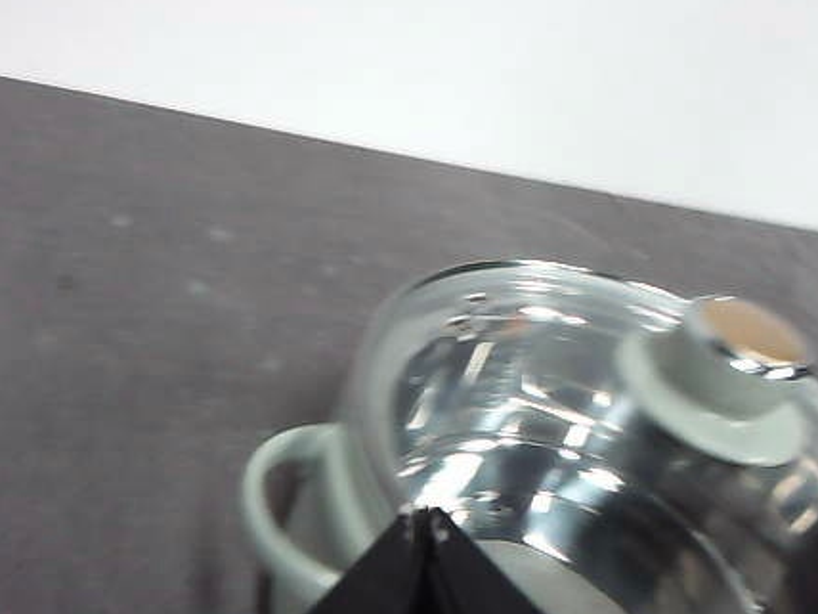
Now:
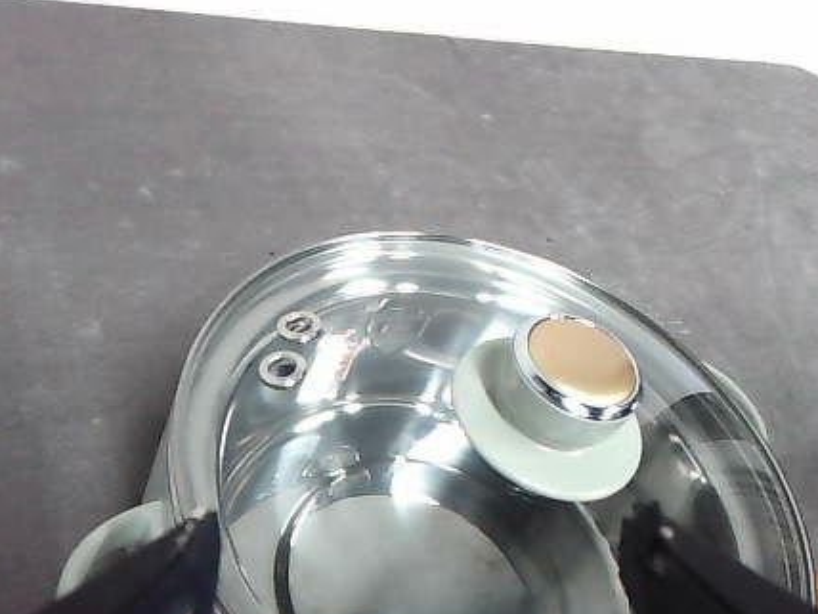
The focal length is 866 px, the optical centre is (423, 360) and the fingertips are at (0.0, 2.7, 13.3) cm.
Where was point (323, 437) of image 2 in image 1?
[483, 462]
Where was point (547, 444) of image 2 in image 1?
[718, 412]
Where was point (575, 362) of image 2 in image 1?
[749, 336]
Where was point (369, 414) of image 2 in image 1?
[523, 450]
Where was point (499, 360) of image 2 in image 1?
[671, 344]
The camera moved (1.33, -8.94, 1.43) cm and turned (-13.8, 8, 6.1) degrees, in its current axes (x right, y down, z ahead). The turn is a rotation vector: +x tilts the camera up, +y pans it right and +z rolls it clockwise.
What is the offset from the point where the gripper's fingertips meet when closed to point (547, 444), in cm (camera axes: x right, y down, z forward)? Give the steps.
Same point in image 1: (718, 412)
Lens distortion: small
Corrected for the turn = (718, 412) rotated by (13.8, -8, -6.1) degrees = (585, 179)
Disparity in y = 179 - 444 = -265 px
Pixels from centre = 179 - 360 = -181 px
Depth = (focal length × move down - pixels from centre × move ahead) / disparity = (866 × (-8.94) - (-181) × 1.43) / (-265) = (-7742.04 - (-258.83)) / (-265) = -7483.21 / (-265) = 28.2 cm
Right of the camera = (x - centre x) × depth / focal length = (547 - 423) × 28.2 / 866 = 4.0 cm
Down from the camera = (y - centre y) × depth / focal length = (444 - 360) × 28.2 / 866 = 2.7 cm
From the fingertips = (right, down, depth) - fingertips = (4.0, 2.7, 28.2) - (0.0, 2.7, 13.3) = (4.0, 0.0, 14.9) cm
Between the fingers? no
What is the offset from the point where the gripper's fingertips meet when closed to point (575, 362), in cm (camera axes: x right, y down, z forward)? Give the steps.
Same point in image 1: (749, 336)
Lens distortion: small
Corrected for the turn = (749, 336) rotated by (13.8, -8, -6.1) degrees = (611, 99)
Disparity in y = 99 - 362 = -263 px
Pixels from centre = 99 - 360 = -261 px
Depth = (focal length × move down - pixels from centre × move ahead) / disparity = (866 × (-8.94) - (-261) × 1.43) / (-263) = (-7742.04 - (-373.23)) / (-263) = -7368.81 / (-263) = 28.0 cm
Right of the camera = (x - centre x) × depth / focal length = (575 - 423) × 28.0 / 866 = 4.9 cm
Down from the camera = (y - centre y) × depth / focal length = (362 - 360) × 28.0 / 866 = 0.1 cm
From the fingertips = (right, down, depth) - fingertips = (4.9, 0.1, 28.0) - (0.0, 2.7, 13.3) = (4.9, -2.6, 14.7) cm
Between the fingers? no
